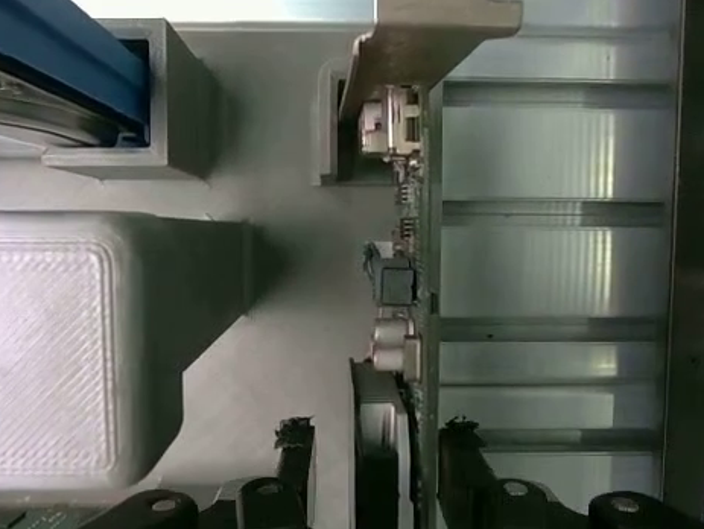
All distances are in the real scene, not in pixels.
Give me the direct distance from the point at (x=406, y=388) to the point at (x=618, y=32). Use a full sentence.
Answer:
The real-world distance between the point at (x=406, y=388) and the point at (x=618, y=32) is approximately 14.3 centimeters.
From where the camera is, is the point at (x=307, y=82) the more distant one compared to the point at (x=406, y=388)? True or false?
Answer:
true
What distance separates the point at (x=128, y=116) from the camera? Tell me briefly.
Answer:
The point at (x=128, y=116) sits 14.8 centimeters from the camera.
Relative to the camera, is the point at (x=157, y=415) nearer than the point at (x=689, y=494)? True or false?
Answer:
true
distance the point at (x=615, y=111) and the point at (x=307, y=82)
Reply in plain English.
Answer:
Straight-line distance, the point at (x=615, y=111) to the point at (x=307, y=82): 10.2 centimeters.
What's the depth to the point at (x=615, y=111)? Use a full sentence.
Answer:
Seen from the camera, the point at (x=615, y=111) lies at a depth of 20.0 centimeters.
